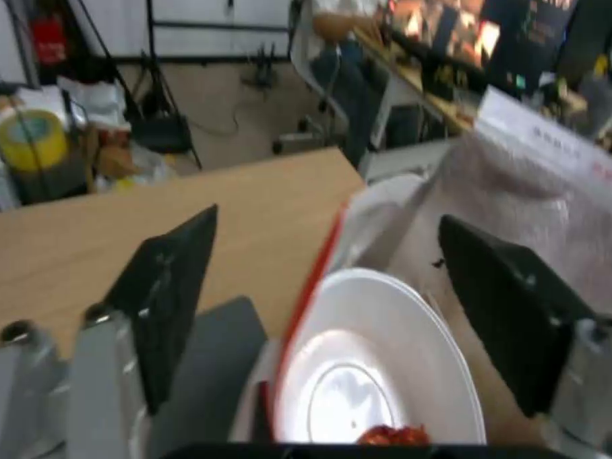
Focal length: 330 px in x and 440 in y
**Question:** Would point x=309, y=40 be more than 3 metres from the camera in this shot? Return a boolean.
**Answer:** False

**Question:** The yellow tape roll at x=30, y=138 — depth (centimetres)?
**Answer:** 73.9 centimetres, roughly.

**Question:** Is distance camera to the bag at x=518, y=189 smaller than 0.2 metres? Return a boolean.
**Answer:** False

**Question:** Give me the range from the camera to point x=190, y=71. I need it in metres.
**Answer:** Maybe 2.671 metres.

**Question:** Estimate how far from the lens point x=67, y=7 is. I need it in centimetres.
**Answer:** Roughly 205.0 centimetres.

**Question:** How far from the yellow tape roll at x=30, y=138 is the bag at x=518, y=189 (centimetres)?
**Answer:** ~96.0 centimetres

